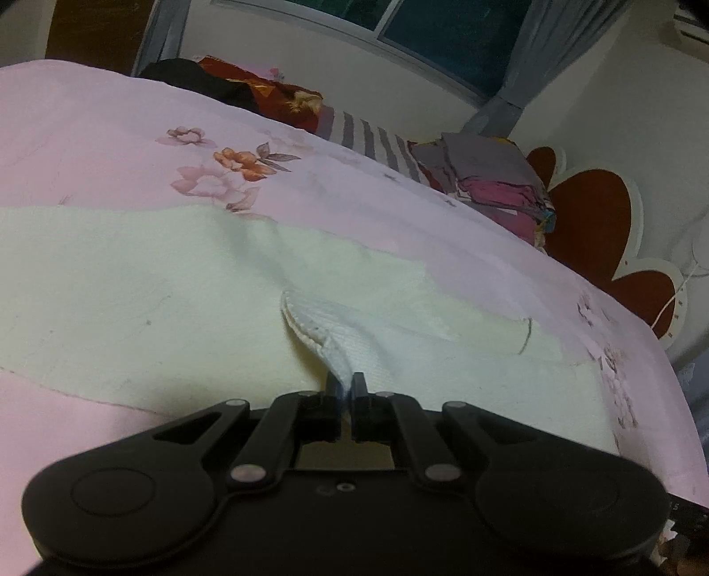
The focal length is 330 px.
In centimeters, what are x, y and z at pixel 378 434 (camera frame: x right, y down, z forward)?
(1.0, 4.5, 10.6)

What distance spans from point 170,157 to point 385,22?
1735mm

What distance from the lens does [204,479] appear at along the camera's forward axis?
55mm

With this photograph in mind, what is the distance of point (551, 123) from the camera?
60.67 inches

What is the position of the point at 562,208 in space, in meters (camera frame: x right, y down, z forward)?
(1.072, -0.474, 1.367)

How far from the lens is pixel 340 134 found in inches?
50.83

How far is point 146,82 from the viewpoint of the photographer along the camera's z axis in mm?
306

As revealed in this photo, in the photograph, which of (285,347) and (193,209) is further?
(193,209)

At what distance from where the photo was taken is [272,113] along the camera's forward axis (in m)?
0.919

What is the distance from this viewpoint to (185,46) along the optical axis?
1199 mm

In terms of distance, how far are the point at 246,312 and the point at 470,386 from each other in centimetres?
16.1

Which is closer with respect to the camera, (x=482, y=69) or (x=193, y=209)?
(x=193, y=209)

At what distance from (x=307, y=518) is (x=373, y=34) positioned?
192.6 centimetres

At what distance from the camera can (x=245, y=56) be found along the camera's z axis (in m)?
1.316

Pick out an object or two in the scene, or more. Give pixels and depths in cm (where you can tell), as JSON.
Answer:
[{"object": "striped cloth", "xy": [377, 139], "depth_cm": 144.9}, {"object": "small cream knit garment", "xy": [146, 292], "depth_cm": 16.1}, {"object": "red patterned cloth", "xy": [265, 92], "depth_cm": 100.8}, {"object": "pink floral bedspread", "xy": [89, 132]}]

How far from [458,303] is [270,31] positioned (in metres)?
1.767

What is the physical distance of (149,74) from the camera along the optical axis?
2.197ft

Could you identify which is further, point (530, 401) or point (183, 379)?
point (530, 401)
